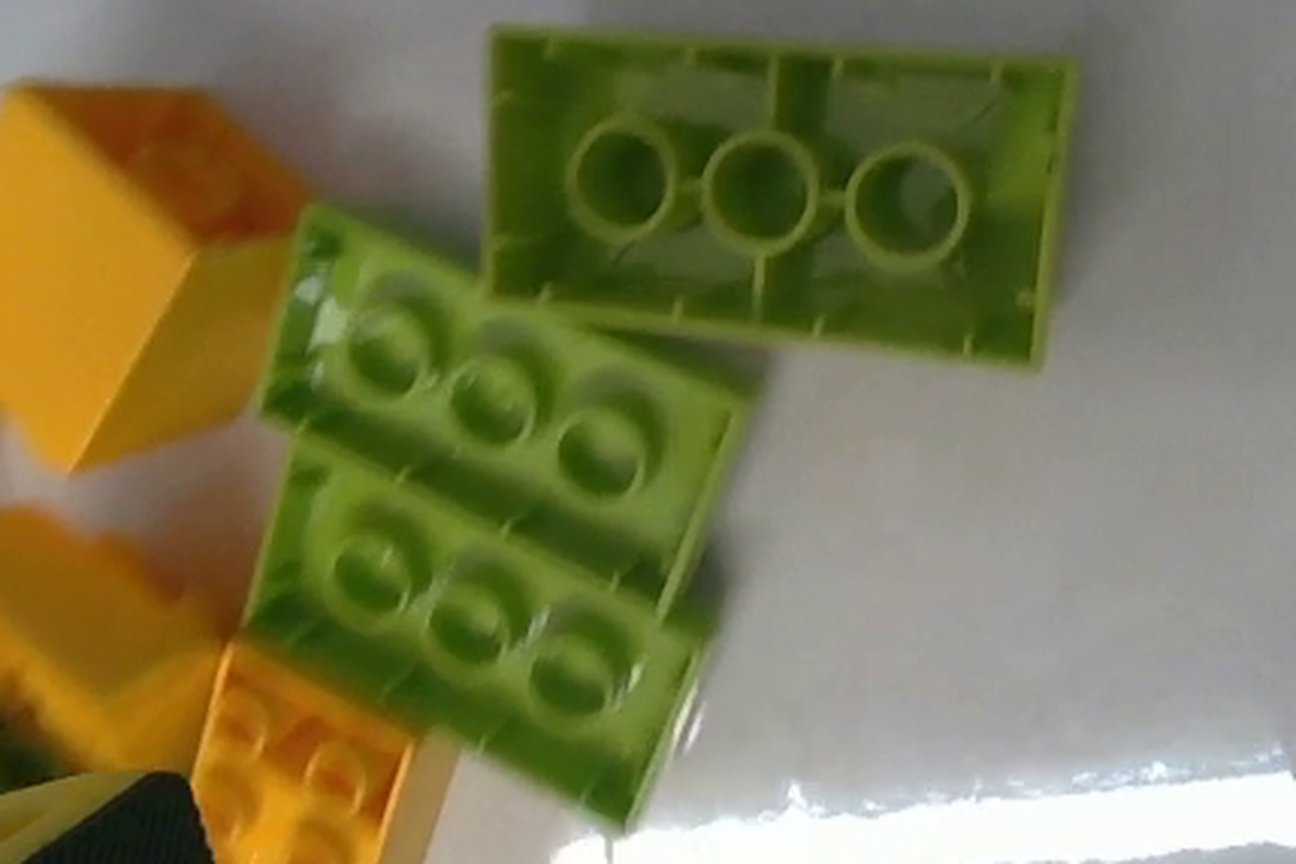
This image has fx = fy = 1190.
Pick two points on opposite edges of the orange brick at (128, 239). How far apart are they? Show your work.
Physical size ~ 5.2 cm
Opposite edges: (31, 442), (200, 91)
Apparent size = sqrt((200 - 31)**2 + (442 - 91)**2) = 390 px
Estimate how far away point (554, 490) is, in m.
0.16
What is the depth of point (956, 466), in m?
0.15
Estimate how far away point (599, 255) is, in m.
0.14
